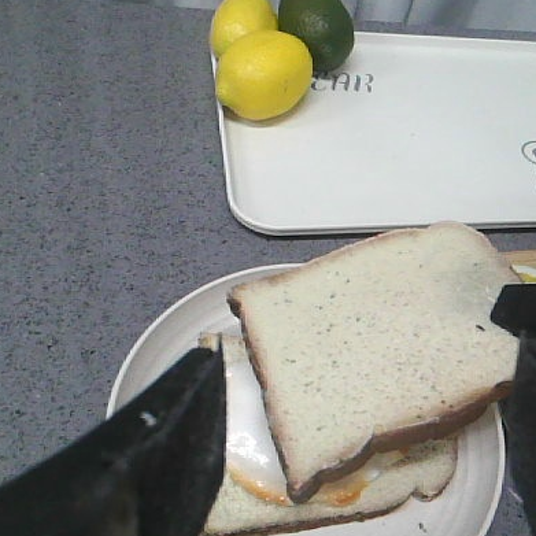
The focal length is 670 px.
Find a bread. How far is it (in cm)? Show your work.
Position in the image: (379, 352)
Endpoints: (265, 396), (490, 312)
Span in the image = sqrt((490 - 265)^2 + (396 - 312)^2) = 240 px
Actual span ≈ 11.3 cm
Distance = focal length * actual span / span in the image = 670 * 11.3 / 240 = 31.5 cm
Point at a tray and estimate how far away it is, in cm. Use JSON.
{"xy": [433, 129], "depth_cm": 57.4}
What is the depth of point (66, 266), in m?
0.41
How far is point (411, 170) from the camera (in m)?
0.53
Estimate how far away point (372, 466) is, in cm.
32.9
